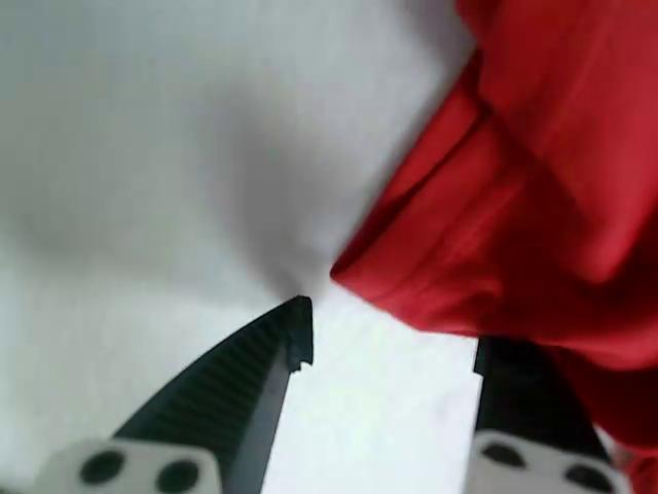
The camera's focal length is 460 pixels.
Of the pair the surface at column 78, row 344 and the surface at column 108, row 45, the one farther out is the surface at column 78, row 344.
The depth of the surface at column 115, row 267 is 0.117 meters.
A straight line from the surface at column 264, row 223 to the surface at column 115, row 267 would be 0.040 meters long.
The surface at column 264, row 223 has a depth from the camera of 0.112 meters.
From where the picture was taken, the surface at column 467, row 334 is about 0.120 meters away.
